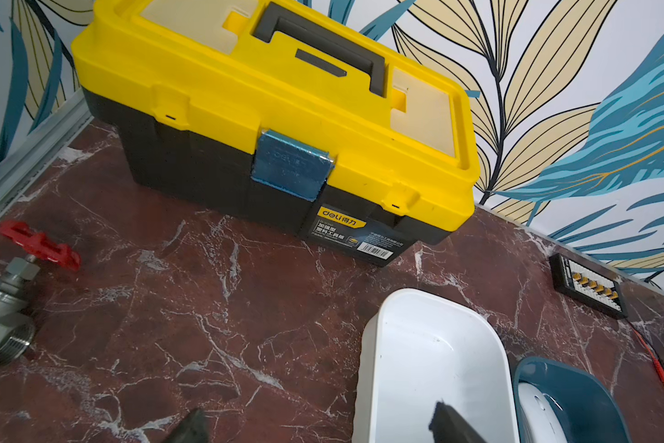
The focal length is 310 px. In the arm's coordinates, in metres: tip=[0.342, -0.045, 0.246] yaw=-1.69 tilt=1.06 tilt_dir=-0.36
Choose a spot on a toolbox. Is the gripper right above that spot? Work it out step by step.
Toolbox: pixel (274, 119)
Going straight down, the gripper lands at: (224, 434)
Error right in the image: about -0.013 m (measured parallel to the ground, though from here the point appears right of the landing spot)
Error up in the image: about 0.203 m
Image right, in the arm's axes = (cos(yaw), sin(yaw)) = (cos(-1.69), sin(-1.69)) = (-0.119, -0.993)
Image up, in the arm's axes = (-sin(yaw), cos(yaw)) = (0.993, -0.119)
Move = error right * image right + error up * image up = -0.013 * (-0.119, -0.993) + 0.203 * (0.993, -0.119) = (0.203, -0.011) m
New position = tip + move = (0.342, -0.045) + (0.203, -0.011) = (0.545, -0.056) m
Distance to move = sqrt(0.203^2 + (-0.011)^2) = 0.203 m
Lined up (within 0.02 m)? 0.203 >= 0.02, so no
